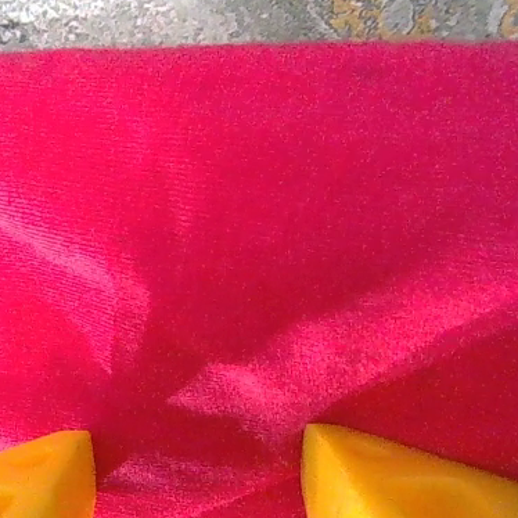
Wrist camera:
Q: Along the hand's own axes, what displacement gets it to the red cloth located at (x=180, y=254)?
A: 0.003 meters to the left, 0.034 meters up, 0.008 meters forward
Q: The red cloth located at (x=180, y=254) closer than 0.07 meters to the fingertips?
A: Yes
